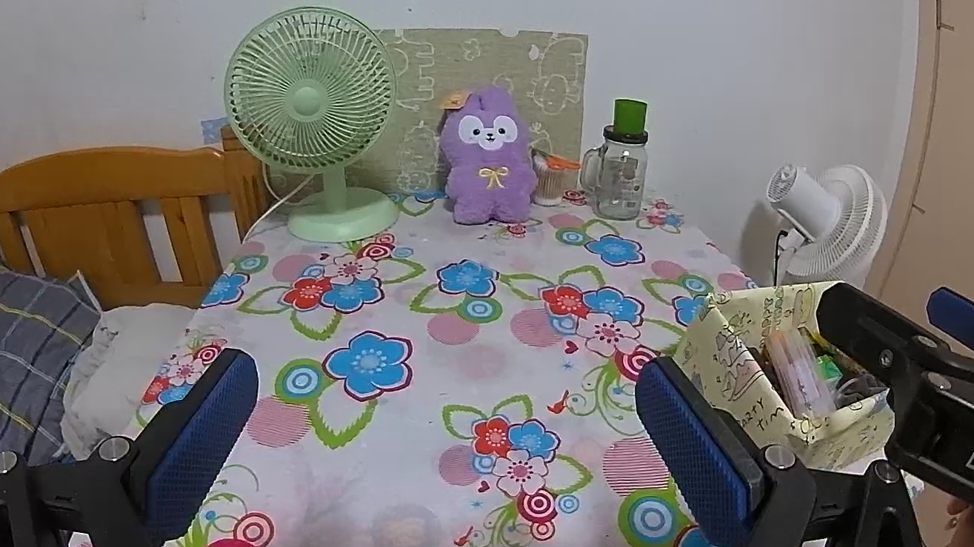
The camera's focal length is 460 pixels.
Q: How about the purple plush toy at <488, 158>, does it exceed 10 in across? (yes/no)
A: no
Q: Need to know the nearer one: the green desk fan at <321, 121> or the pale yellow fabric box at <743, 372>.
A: pale yellow fabric box
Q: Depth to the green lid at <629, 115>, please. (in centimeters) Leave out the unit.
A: 63.3
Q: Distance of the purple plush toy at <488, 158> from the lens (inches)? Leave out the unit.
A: 26.2
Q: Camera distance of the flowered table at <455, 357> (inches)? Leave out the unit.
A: 16.4
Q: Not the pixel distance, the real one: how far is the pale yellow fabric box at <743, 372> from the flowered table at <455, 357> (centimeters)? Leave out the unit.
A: 25.7
